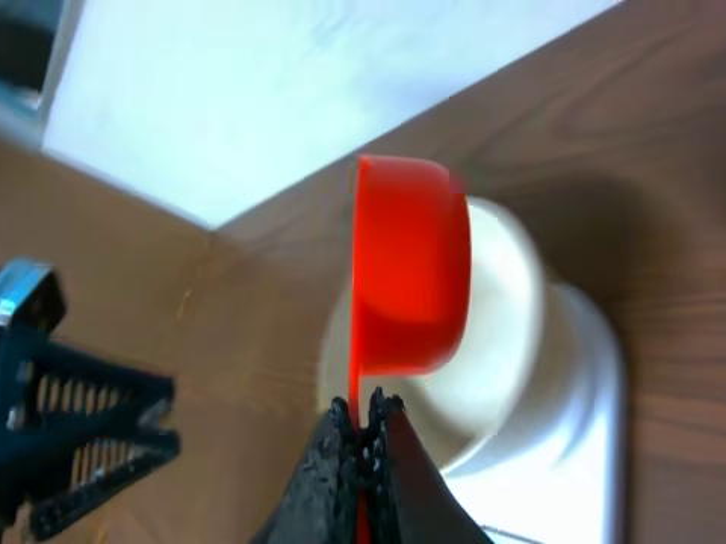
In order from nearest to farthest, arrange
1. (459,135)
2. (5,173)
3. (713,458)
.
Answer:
(713,458), (459,135), (5,173)

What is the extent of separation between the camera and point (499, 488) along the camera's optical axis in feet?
0.950

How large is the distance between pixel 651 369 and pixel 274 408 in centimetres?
40.5

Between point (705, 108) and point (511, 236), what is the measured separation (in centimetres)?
17.2

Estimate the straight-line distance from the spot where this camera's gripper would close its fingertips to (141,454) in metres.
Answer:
0.209

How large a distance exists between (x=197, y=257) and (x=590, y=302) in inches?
33.74

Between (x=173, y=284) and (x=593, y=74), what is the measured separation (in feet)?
2.756

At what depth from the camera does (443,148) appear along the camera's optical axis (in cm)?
50.8

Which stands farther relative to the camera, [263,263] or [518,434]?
[263,263]

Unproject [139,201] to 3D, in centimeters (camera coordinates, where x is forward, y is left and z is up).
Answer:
(95.8, 44.3, 14.0)

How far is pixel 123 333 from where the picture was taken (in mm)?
918

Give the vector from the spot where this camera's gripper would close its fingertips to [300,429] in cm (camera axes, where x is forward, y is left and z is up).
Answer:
(41.6, 6.3, -13.1)

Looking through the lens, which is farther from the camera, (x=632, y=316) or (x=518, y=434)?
(x=632, y=316)

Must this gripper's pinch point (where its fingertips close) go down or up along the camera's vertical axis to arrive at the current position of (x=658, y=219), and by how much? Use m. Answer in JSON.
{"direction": "up", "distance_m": 0.066}

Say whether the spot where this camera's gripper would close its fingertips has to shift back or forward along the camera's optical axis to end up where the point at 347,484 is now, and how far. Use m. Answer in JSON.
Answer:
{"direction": "back", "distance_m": 0.024}

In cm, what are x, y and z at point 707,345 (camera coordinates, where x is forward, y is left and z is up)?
(25.8, -17.8, -3.8)

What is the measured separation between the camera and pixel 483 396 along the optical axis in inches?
11.99

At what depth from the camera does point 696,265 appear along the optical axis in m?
0.277

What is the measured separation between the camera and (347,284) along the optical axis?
21.68 inches

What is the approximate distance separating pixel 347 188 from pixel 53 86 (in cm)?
47.2

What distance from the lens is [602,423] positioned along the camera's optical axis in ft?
0.859

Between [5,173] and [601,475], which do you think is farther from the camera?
[5,173]

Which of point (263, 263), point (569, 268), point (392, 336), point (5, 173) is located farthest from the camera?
point (5, 173)

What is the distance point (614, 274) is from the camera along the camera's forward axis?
0.312m

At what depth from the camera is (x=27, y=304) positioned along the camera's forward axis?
0.256m

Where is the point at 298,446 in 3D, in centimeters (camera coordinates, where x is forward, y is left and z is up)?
(50.1, 6.6, -17.9)

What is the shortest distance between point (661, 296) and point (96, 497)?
32.5cm
